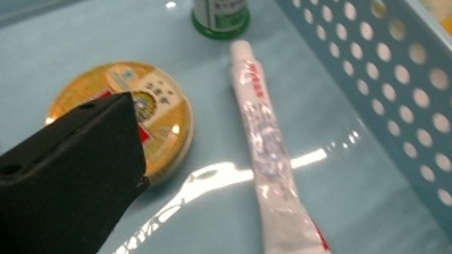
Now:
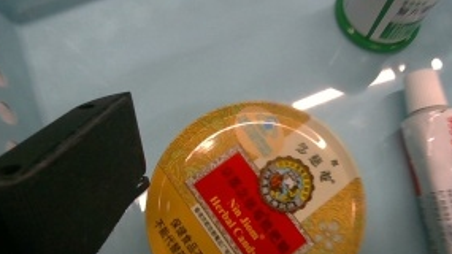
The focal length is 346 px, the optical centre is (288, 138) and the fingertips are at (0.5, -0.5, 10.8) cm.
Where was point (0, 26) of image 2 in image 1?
out of view
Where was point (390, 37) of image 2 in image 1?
[222, 26]
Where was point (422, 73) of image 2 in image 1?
[238, 43]
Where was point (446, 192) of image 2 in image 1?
[247, 107]
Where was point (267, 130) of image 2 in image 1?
[127, 77]
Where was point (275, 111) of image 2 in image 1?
[133, 66]
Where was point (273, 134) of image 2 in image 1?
[131, 79]
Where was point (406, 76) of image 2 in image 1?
[230, 47]
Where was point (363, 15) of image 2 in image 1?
[201, 14]
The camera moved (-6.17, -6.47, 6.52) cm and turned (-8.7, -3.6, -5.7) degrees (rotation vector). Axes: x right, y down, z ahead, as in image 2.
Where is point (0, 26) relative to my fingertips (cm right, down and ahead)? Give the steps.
Match in image 1: out of view, so can't triangulate
Depth by eye ≈ 13.8 cm
Right of the camera = (x − centre x) × depth ÷ focal length = (0 − 288) × 13.8 ÷ 346 = -11.5 cm
Down from the camera = (y − centre y) × depth ÷ focal length = (26 − 138) × 13.8 ÷ 346 = -4.5 cm
From the fingertips = (right, down, depth) − fingertips = (-11.5, -4.5, 13.8) − (0.5, -0.5, 10.8) = (-12.0, -4.0, 3.0) cm
Between the fingers? no
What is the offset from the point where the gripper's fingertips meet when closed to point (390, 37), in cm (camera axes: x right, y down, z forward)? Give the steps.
Match in image 1: (222, 26)
Lens distortion: small
Without the rotation = (222, 26) rotated by (8.7, 3.6, 5.7) degrees = (255, -40)
Disparity in x = 255 − 390 = -135 px
Pixels from centre = 255 − 288 = -33 px
Depth = (focal length × move right − pixels from centre × move ahead) ÷ disparity = (346 × (-6.17) − (-33) × 6.52) ÷ (-135) = (-2134.82 − (-215.16)) ÷ (-135) = -1919.66 ÷ (-135) = 14.2 cm
Right of the camera = (x − centre x) × depth ÷ focal length = (390 − 288) × 14.2 ÷ 346 = 4.2 cm
Down from the camera = (y − centre y) × depth ÷ focal length = (37 − 138) × 14.2 ÷ 346 = -4.1 cm
From the fingertips = (right, down, depth) − fingertips = (4.2, -4.1, 14.2) − (0.5, -0.5, 10.8) = (3.7, -3.6, 3.4) cm
Between the fingers? no
